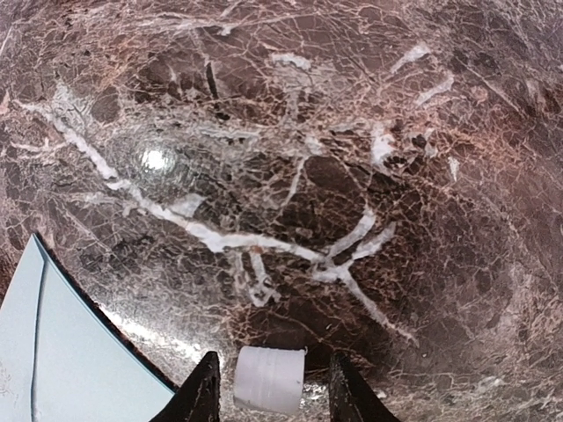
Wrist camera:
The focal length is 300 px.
The 3D distance between pixel [94, 109] and pixel [216, 193] comes to 2.8 inches.
From the lens, pixel [460, 111] is about 3.9 inches away.
From pixel [169, 46] to pixel [140, 43] it is 0.6 inches.
The distance between the lens and pixel [273, 120] is 4.2 inches.
In this image, the depth of pixel [140, 43] is roughly 4.4 inches.
In the real scene, pixel [460, 111] and pixel [120, 374] are separated by 7.3 inches, point to point.
The z-distance from the camera to pixel [169, 46] is 4.3 inches.
The estimated depth of pixel [94, 109] from the camera is 4.4 inches.
